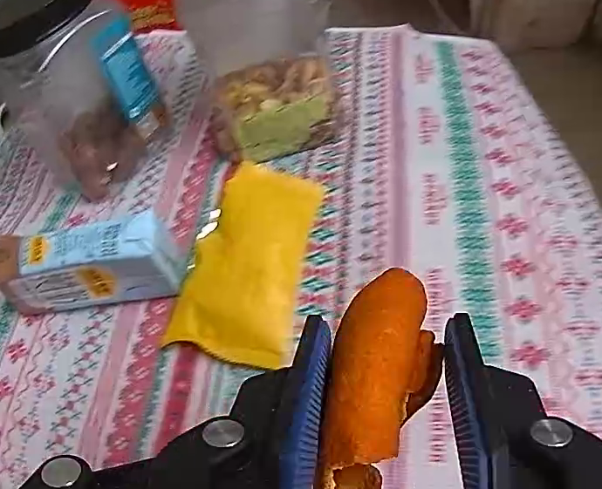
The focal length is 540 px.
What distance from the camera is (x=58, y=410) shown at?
28.6cm

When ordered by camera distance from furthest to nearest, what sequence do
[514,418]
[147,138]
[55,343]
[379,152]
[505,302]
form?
[147,138] → [379,152] → [55,343] → [505,302] → [514,418]

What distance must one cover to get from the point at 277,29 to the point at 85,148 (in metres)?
0.168

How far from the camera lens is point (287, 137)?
0.372m

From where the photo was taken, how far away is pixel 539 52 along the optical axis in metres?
0.835

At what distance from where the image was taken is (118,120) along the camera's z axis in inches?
14.60

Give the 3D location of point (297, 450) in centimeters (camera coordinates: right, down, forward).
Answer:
(-0.1, 3.1, 7.7)

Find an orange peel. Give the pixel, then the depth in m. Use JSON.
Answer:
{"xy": [374, 399], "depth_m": 0.094}

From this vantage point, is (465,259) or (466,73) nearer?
(465,259)

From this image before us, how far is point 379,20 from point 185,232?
806 mm

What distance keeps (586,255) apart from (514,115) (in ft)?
0.453

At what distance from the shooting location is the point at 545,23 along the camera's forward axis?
31.11 inches

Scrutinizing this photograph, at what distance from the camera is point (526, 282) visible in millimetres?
283

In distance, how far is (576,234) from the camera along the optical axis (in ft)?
0.970

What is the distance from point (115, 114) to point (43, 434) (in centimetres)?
22.2

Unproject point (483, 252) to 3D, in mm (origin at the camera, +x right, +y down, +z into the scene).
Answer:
(105, 5, 299)

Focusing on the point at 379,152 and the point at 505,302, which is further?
the point at 379,152

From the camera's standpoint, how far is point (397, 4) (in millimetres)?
1014
